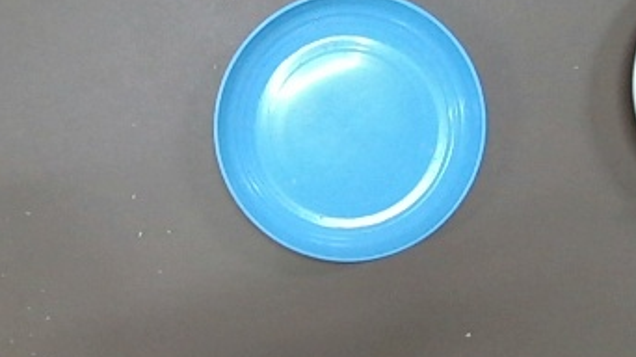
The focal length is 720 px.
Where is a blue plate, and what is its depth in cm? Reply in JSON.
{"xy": [350, 108], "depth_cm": 54.5}
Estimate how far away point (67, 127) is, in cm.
56.5
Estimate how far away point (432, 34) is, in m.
0.526
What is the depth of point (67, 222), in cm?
57.3
